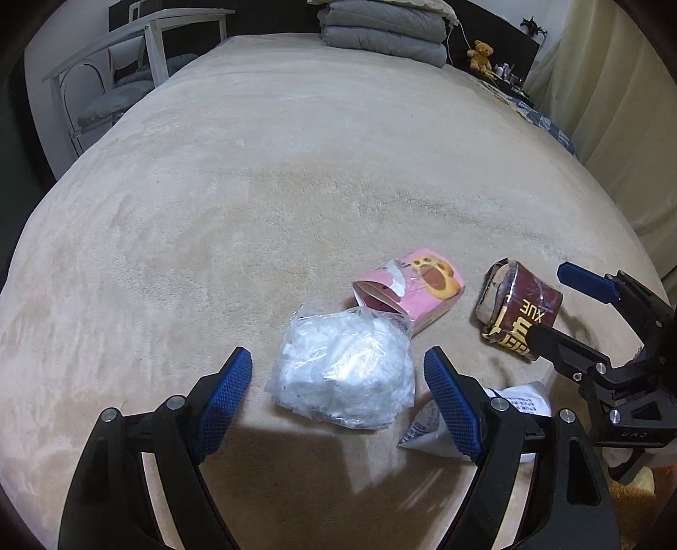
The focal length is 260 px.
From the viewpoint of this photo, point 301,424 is 4.2 inches away.
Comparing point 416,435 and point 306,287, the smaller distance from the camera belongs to point 416,435.
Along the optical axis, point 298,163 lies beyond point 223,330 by 2.7 inches.
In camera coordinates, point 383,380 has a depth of 3.5 inches.
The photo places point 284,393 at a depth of 3.3 inches.
